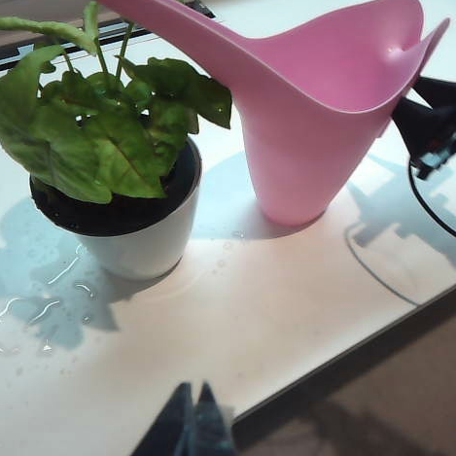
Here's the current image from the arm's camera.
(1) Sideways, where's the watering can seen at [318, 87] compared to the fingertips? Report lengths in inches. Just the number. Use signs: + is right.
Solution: 3.2
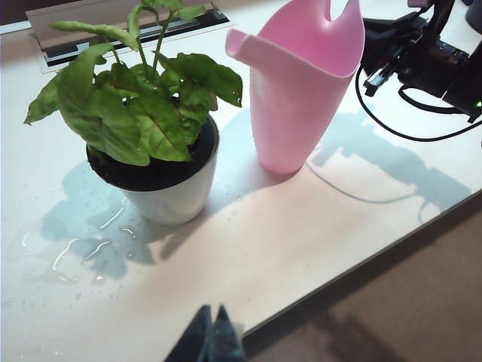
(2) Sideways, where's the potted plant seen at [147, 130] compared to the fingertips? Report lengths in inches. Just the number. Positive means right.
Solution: -2.7
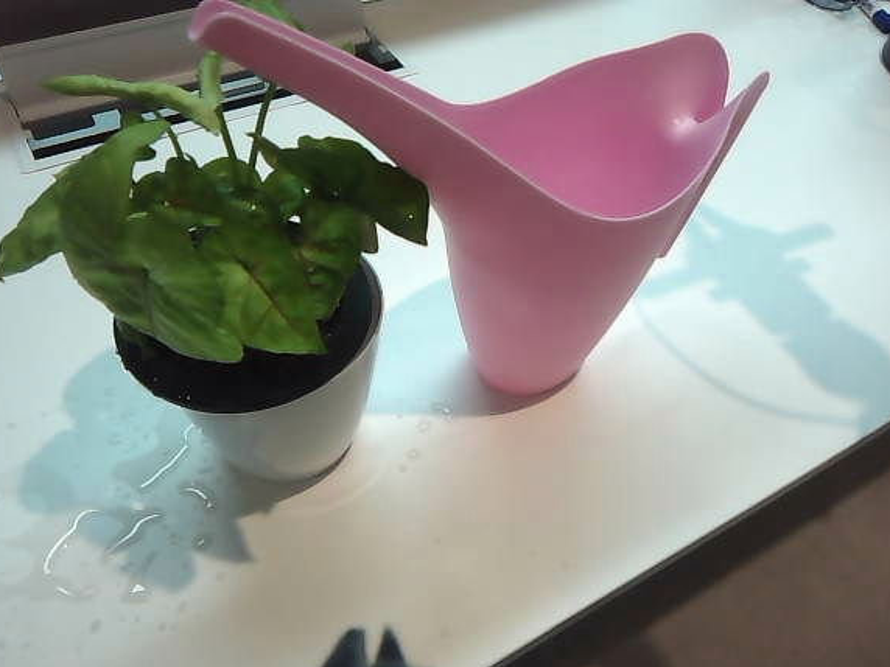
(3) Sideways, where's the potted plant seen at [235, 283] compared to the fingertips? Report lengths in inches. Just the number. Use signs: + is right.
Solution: -2.8
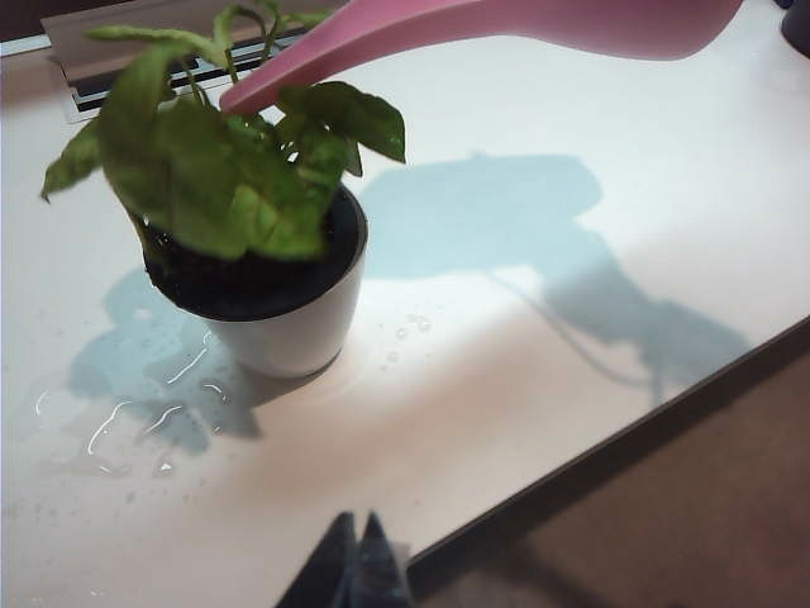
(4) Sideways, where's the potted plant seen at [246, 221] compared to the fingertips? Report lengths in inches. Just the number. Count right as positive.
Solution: -2.6
